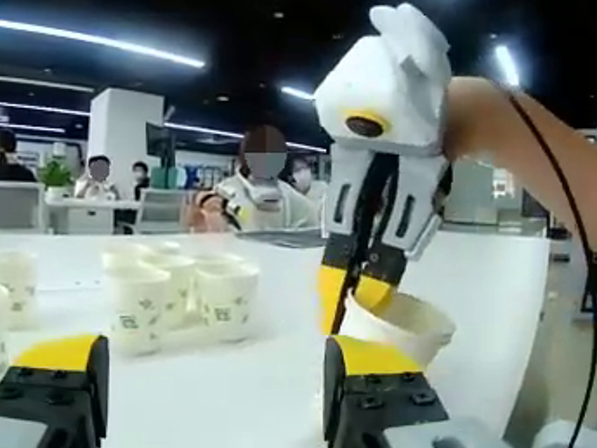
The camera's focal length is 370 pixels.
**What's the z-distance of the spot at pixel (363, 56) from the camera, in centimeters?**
about 18.2 cm

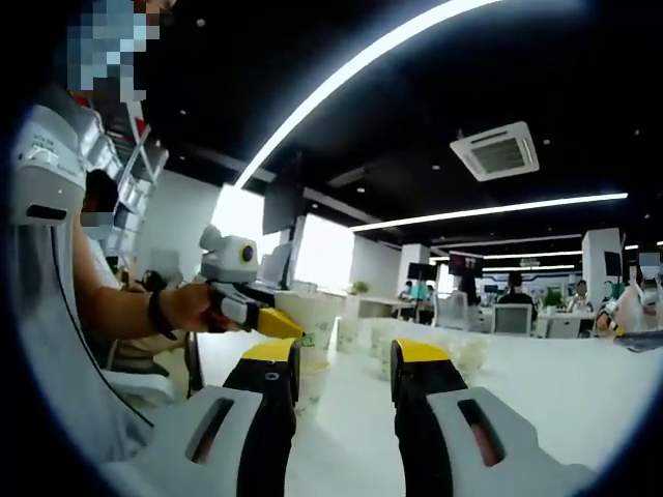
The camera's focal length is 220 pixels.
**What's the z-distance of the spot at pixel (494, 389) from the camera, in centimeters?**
about 27.2 cm

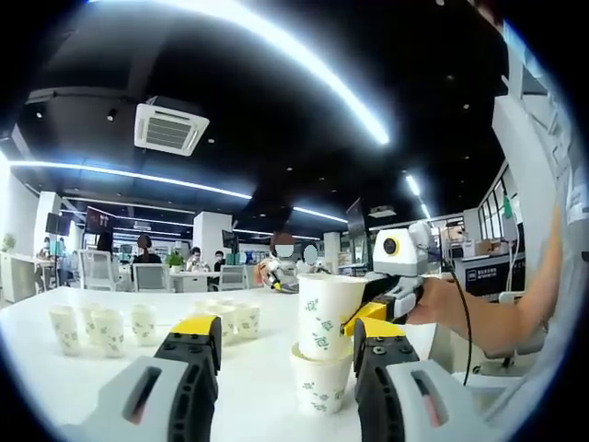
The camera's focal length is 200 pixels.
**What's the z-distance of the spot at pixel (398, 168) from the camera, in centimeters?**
about 333.0 cm

